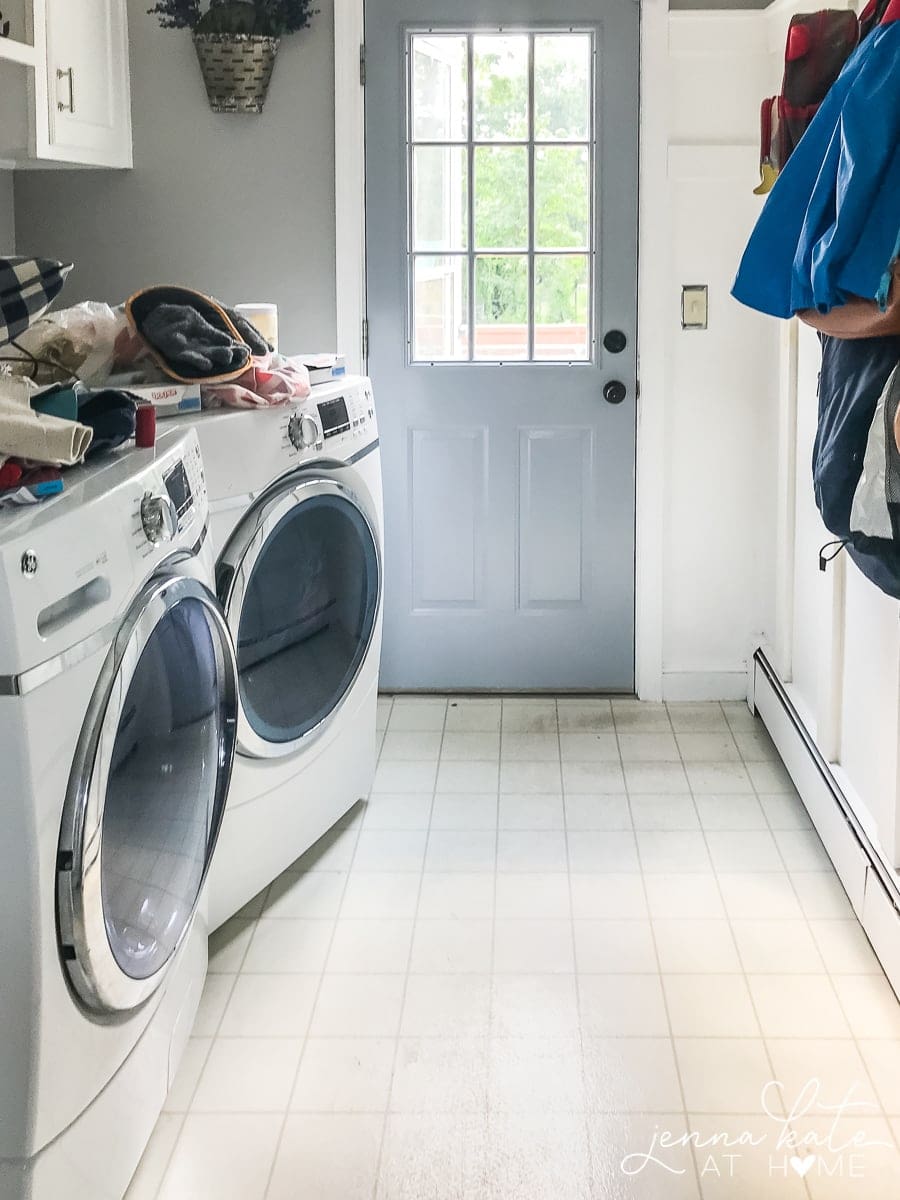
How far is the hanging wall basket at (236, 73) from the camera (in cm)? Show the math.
Edge pixels: (193, 44), (279, 44)
Physical size ≈ 21.8 cm
Size in pixels = 279 - 193 = 86 px
Focal length ≈ 1310 px
Depth = focal length * physical size / size in pixels = 1310 * 21.8 / 86 = 332.1 cm
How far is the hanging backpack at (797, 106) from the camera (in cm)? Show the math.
Edge pixels: (857, 16), (754, 191)
Physical size ≈ 34.2 cm
Size in pixels = sqrt((857 - 754)^2 + (191 - 16)^2) = 203 px
Depth = focal length * physical size / size in pixels = 1310 * 34.2 / 203 = 220.7 cm
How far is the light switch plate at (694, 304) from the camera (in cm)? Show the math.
Edge pixels: (694, 284), (694, 330)
Physical size ≈ 12.1 cm
Size in pixels = 330 - 284 = 46 px
Depth = focal length * physical size / size in pixels = 1310 * 12.1 / 46 = 344.6 cm
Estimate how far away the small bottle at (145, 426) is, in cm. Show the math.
Edge pixels: (145, 403), (145, 449)
Physical size ≈ 6.1 cm
Size in pixels = 449 - 403 = 46 px
Depth = focal length * physical size / size in pixels = 1310 * 6.1 / 46 = 173.7 cm
